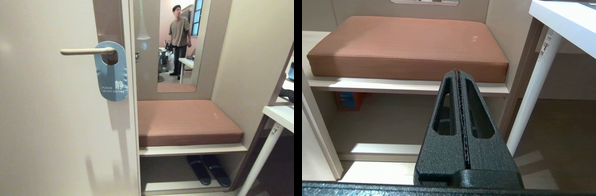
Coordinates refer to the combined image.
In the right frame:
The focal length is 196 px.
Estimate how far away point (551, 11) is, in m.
0.419
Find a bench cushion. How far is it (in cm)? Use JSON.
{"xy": [408, 45], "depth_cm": 72.1}
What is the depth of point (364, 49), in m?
0.680
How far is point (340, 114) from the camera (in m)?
1.044
